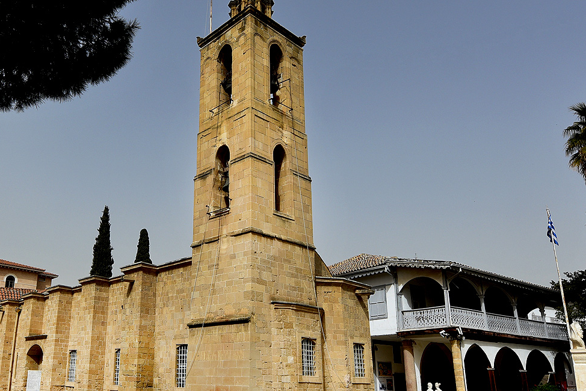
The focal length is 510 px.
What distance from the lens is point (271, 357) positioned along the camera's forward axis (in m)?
14.4

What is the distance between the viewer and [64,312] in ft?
75.1

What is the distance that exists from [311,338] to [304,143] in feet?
22.9

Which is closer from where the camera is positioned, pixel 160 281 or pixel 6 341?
pixel 160 281

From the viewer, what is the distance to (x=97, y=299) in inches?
815

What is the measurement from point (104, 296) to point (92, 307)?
78 cm

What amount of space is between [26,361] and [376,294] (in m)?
18.2

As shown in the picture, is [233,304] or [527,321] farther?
[527,321]

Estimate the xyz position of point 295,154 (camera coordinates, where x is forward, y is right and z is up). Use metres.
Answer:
(18.21, -0.05, 1.40)

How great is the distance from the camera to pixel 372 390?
699 inches

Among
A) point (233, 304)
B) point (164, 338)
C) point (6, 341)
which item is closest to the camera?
point (233, 304)

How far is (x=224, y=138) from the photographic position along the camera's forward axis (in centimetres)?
1745

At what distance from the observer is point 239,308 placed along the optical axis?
1472cm

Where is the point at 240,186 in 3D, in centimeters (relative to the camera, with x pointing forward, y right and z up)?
(1607, -176, 25)

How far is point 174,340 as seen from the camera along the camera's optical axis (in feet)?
56.9

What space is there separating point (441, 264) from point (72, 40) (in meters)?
20.9

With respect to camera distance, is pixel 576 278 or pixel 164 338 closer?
pixel 164 338

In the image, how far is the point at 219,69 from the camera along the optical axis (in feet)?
62.2

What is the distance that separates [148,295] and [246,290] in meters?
5.74

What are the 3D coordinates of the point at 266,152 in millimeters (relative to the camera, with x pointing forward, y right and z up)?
(16957, -978, 1396)

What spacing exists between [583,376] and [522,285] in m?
18.3

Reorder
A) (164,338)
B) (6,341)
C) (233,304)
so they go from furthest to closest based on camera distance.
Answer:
(6,341) > (164,338) > (233,304)

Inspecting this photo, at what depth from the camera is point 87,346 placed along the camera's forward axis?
20137 millimetres
